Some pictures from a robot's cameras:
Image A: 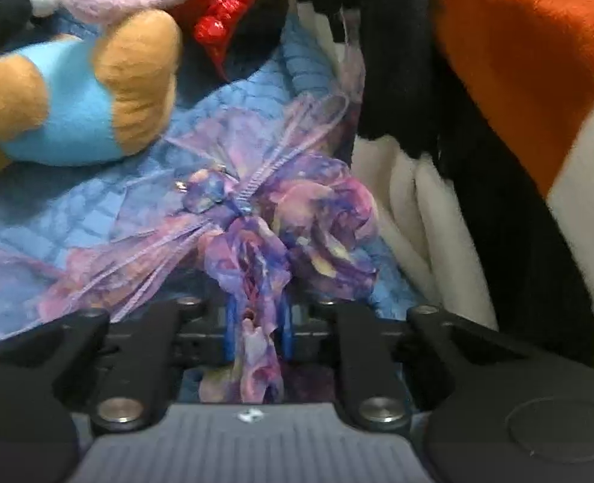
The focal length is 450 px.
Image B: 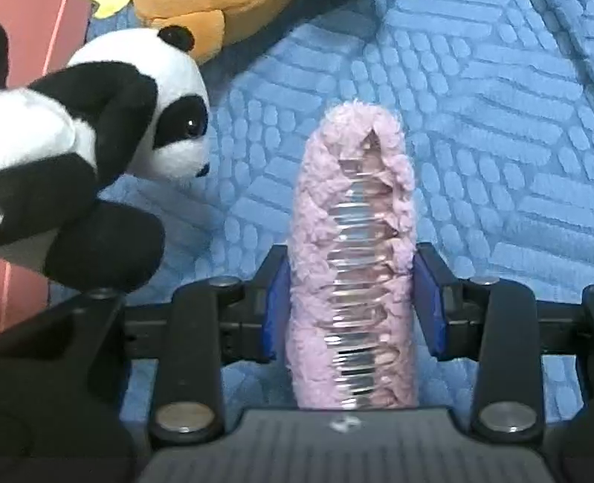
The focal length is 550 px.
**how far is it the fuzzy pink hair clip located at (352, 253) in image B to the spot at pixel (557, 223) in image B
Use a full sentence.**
Measured in 3D, the distance from the fuzzy pink hair clip located at (352, 253) in image B to the spot at pixel (557, 223) in image B is 141 mm.

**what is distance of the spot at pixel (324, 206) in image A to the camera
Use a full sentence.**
The spot at pixel (324, 206) in image A has a depth from the camera of 142 mm.

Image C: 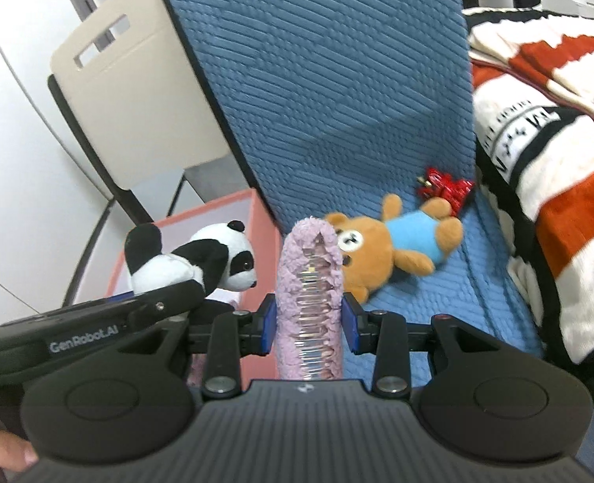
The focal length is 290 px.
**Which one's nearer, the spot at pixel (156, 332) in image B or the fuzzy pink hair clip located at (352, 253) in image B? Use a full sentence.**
Measured from the camera, the closer of the spot at pixel (156, 332) in image B and the fuzzy pink hair clip located at (352, 253) in image B is the spot at pixel (156, 332) in image B.

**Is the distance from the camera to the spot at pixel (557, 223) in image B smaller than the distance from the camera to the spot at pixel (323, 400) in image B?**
No.

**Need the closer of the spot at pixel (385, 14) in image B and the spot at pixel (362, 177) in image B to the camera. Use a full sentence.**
Between the spot at pixel (385, 14) in image B and the spot at pixel (362, 177) in image B, the one more in the foreground is the spot at pixel (362, 177) in image B.

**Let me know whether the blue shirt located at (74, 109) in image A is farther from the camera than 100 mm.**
Yes.

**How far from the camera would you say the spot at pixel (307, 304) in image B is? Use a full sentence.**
The camera is separated from the spot at pixel (307, 304) in image B by 127 mm.

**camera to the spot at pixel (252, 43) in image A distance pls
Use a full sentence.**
In camera coordinates, the spot at pixel (252, 43) in image A has a depth of 269 mm.

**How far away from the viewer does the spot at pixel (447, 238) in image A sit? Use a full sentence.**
The depth of the spot at pixel (447, 238) in image A is 154 mm.

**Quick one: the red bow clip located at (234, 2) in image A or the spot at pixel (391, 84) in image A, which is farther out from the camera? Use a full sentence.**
Between the spot at pixel (391, 84) in image A and the red bow clip located at (234, 2) in image A, the one lying at greater depth is the red bow clip located at (234, 2) in image A.

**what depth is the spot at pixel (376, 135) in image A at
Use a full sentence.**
The camera is separated from the spot at pixel (376, 135) in image A by 176 mm.

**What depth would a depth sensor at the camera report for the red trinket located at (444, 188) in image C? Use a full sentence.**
The camera is separated from the red trinket located at (444, 188) in image C by 390 mm.

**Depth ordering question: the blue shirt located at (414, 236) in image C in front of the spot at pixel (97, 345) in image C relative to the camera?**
No.

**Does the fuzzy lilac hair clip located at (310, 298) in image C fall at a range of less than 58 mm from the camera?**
No.

